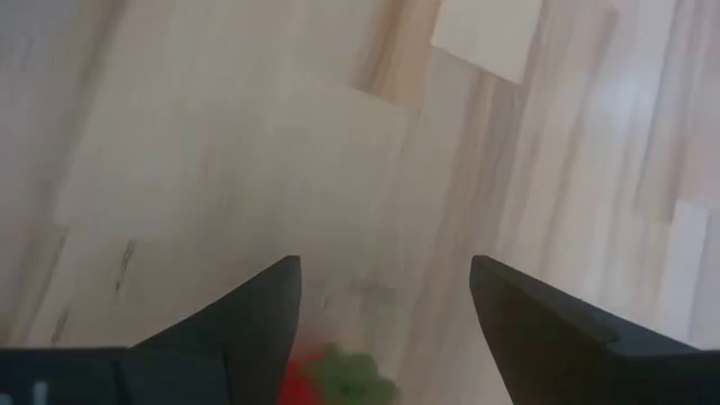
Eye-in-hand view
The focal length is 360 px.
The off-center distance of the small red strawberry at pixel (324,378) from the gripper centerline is 2.1cm left.
